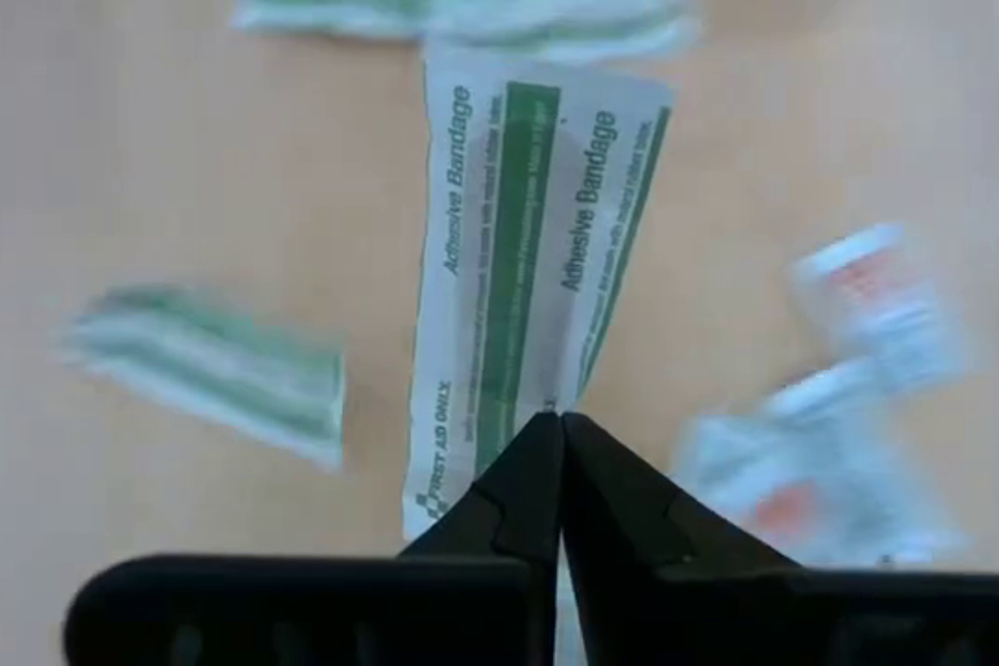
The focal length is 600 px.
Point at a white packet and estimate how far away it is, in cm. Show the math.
Position in the image: (874, 306)
Edges: (839, 240), (919, 388)
Apparent span = sqrt((919 - 839)^2 + (388 - 240)^2) = 168 px
Physical span ≈ 5.1 cm
Depth = focal length * physical span / apparent span = 600 * 5.1 / 168 = 18.2 cm
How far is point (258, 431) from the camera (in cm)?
16.4
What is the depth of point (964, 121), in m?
0.197
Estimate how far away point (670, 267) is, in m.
0.181
